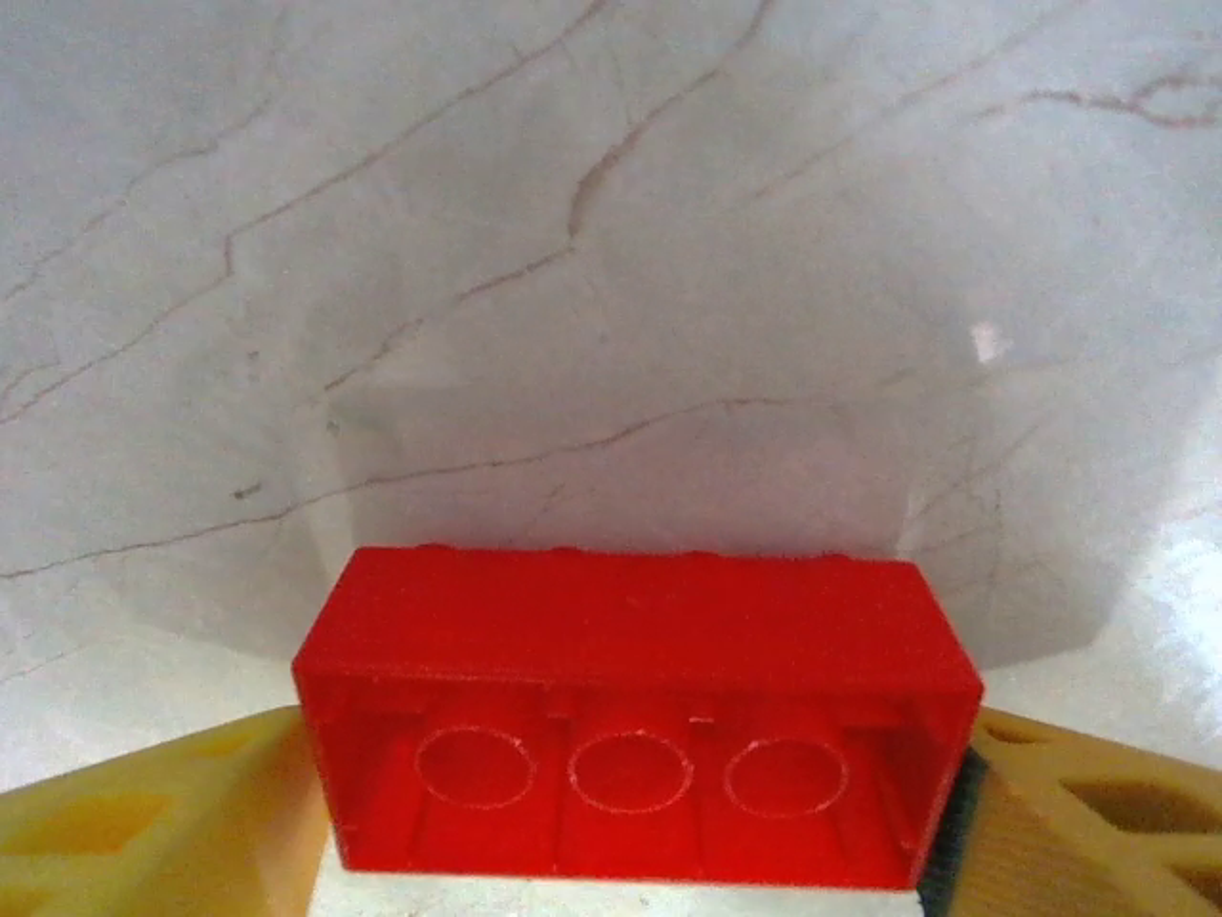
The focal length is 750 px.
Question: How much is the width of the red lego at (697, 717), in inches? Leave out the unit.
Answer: 1.4

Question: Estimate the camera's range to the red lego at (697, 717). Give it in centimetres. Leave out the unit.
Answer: 7.5

